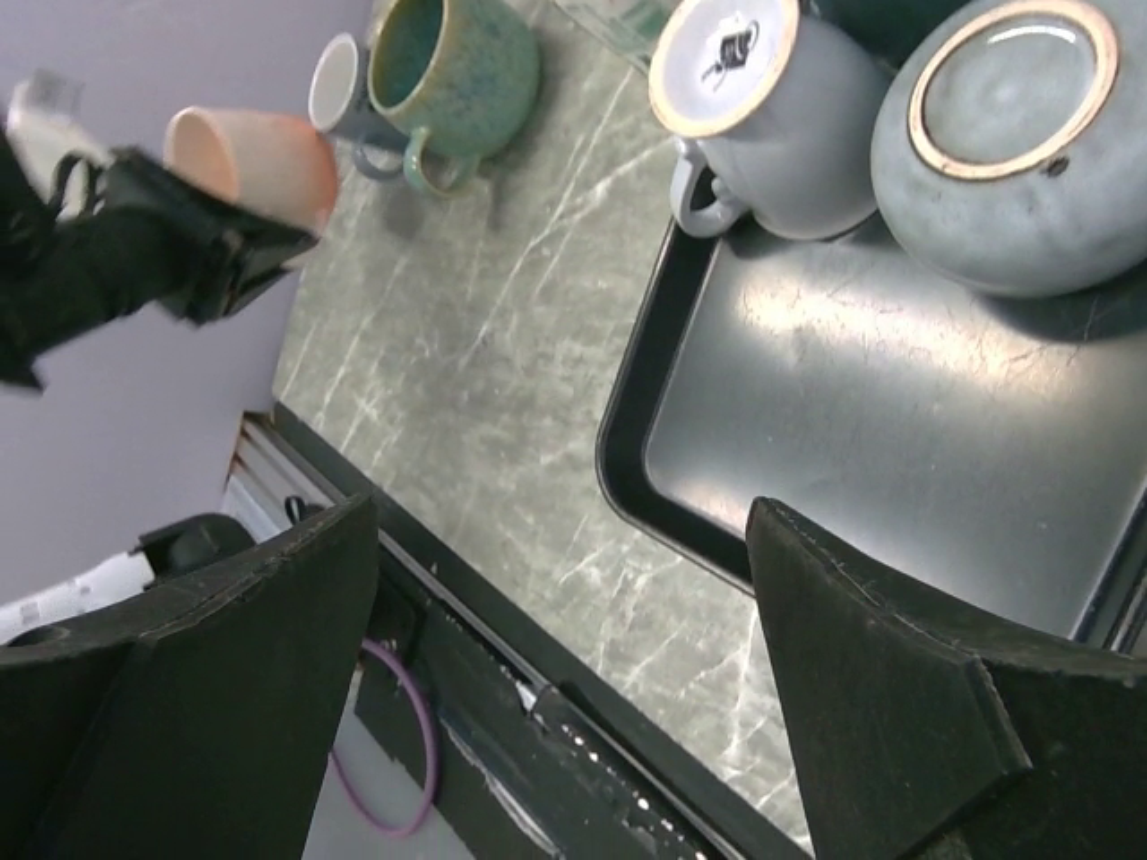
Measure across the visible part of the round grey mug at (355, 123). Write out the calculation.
Real size ≈ 10.4 cm
Edge pixels: (323, 51), (380, 179)
Apparent size = √((380 − 323)² + (179 − 51)²) = 140 px
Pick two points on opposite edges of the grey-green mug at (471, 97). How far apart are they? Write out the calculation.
Real size ≈ 11.1 cm
Edge pixels: (371, 97), (534, 97)
Apparent size = 534 − 371 = 163 px
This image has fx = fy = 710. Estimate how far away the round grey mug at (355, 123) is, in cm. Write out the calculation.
Depth = focal length × real size / apparent size = 710 × 10.4 / 140 = 52.7 cm
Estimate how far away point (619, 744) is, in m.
0.388
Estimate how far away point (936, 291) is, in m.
0.293
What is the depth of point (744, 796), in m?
0.328
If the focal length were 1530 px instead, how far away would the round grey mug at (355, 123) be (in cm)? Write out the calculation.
Depth = focal length × real size / apparent size = 1530 × 10.4 / 140 = 113.7 cm
